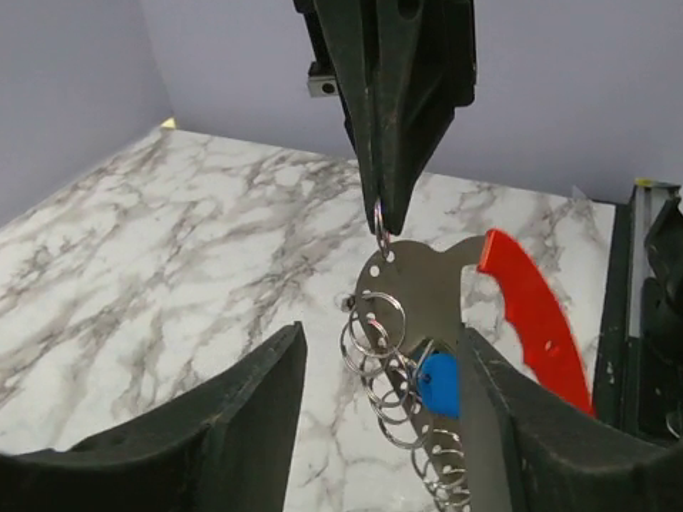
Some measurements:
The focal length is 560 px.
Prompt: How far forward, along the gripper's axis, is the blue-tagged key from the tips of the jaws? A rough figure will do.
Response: 2 cm

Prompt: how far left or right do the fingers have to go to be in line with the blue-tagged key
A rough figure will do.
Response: 2 cm to the right

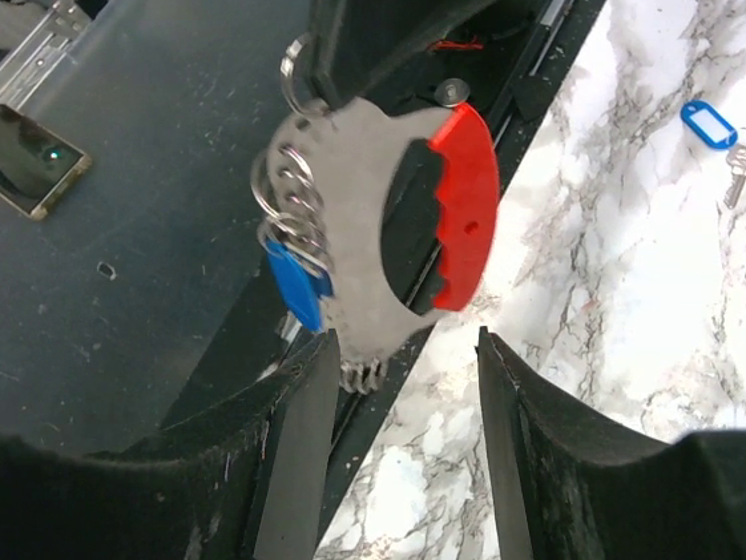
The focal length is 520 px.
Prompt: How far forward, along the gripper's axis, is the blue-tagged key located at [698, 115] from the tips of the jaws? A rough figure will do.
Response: 26 cm

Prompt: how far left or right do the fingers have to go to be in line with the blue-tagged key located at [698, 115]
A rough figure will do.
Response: 21 cm to the right

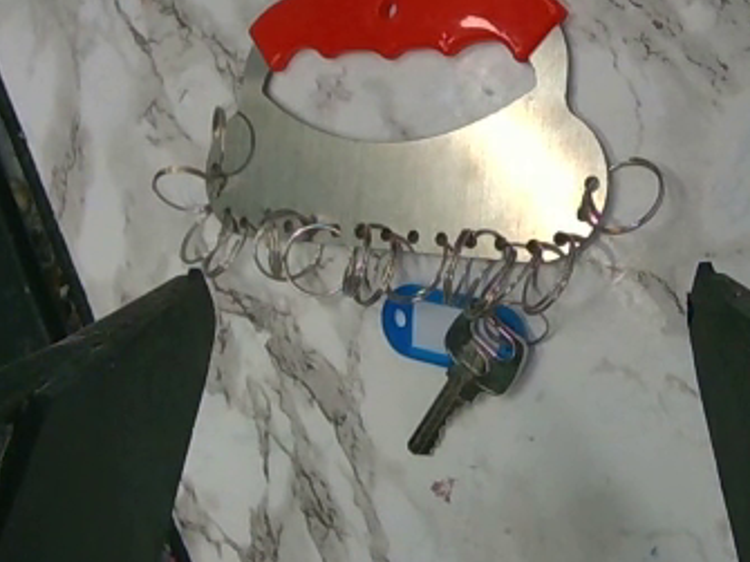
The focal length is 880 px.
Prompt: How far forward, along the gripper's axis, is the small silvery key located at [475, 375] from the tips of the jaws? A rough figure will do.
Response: 4 cm

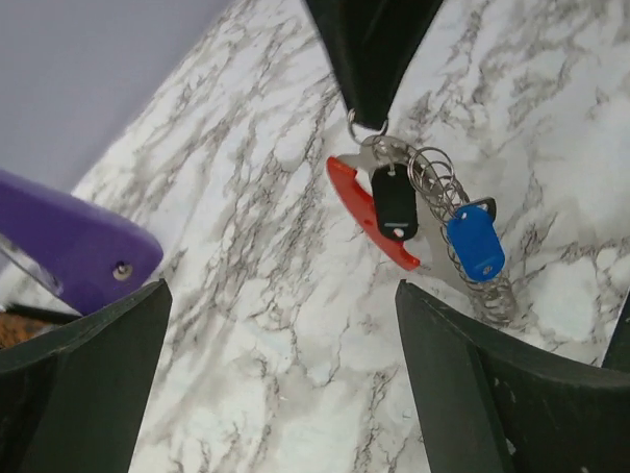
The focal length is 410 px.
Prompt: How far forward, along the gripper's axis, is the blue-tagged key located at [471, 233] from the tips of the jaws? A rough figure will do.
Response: 5 cm

